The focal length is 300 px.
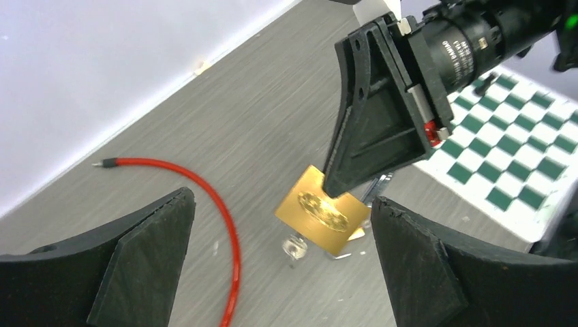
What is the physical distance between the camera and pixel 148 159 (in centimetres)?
56.7

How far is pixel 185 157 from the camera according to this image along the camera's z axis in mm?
575

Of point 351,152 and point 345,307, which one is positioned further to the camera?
point 345,307

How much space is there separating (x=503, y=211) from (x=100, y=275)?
593 millimetres

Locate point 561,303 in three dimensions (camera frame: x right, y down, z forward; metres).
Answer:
(0.048, 0.024, 0.051)

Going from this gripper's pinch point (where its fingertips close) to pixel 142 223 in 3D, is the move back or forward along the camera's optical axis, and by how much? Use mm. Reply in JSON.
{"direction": "back", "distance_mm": 52}

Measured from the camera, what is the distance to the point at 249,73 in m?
0.673

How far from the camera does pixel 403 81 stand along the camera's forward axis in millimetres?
196

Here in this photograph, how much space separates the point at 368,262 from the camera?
1.538ft

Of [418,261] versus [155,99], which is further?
[155,99]

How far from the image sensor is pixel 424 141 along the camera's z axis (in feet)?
0.680

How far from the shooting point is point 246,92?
0.645m

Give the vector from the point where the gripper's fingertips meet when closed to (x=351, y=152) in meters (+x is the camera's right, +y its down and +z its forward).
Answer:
(0.050, -0.027, 0.072)

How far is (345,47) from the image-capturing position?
22.3 centimetres

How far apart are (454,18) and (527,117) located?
523 mm

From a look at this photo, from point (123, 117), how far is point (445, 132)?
0.620 metres

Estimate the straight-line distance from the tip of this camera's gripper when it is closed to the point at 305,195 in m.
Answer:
0.086

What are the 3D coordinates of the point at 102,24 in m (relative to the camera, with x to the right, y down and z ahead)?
(-0.313, -0.234, 0.489)

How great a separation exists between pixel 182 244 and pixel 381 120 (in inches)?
6.22

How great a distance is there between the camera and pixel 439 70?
0.655ft

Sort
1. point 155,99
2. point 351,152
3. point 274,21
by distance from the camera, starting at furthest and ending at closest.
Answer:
point 274,21
point 155,99
point 351,152

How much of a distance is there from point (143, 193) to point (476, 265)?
0.569m

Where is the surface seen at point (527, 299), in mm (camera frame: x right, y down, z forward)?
(46, 26, 56)

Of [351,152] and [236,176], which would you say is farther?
[236,176]

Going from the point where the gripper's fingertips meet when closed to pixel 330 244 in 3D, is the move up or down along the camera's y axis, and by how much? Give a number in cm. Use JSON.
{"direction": "down", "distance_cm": 4.8}

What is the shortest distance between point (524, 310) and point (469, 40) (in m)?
0.195

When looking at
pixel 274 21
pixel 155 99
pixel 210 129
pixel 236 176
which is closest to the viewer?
pixel 236 176
